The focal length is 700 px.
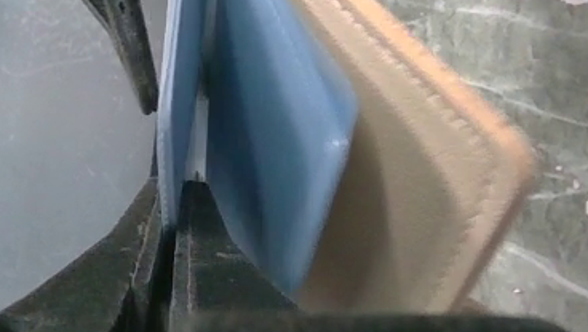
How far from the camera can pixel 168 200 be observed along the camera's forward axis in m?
0.119

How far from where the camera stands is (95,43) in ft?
1.690

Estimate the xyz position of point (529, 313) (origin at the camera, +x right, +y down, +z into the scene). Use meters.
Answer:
(0.078, 0.049, 0.250)

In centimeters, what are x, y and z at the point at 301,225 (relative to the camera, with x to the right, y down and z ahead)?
(0.1, 1.0, 11.9)

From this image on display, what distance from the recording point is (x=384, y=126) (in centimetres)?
11.5

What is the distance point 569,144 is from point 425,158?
16.0cm

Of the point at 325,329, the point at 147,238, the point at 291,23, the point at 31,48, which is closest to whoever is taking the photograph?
the point at 325,329

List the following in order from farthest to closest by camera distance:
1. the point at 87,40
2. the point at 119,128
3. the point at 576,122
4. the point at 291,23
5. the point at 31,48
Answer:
the point at 31,48, the point at 87,40, the point at 119,128, the point at 576,122, the point at 291,23

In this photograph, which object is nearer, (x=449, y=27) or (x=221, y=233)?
(x=221, y=233)

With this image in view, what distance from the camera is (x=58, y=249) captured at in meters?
0.495

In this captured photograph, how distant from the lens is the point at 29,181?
1.818ft

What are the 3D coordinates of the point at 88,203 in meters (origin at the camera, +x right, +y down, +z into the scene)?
(-0.144, 0.026, 0.473)

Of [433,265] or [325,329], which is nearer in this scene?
[325,329]

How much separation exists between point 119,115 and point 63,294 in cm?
39.7

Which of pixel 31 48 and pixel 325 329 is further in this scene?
pixel 31 48

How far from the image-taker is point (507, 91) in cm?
27.0

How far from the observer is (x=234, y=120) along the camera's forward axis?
146 mm

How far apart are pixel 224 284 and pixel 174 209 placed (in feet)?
0.106

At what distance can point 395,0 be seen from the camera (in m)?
0.315

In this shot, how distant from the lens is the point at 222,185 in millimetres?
149

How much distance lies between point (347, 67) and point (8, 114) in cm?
56.4

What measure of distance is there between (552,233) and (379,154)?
0.152 meters

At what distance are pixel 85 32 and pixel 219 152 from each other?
0.422m
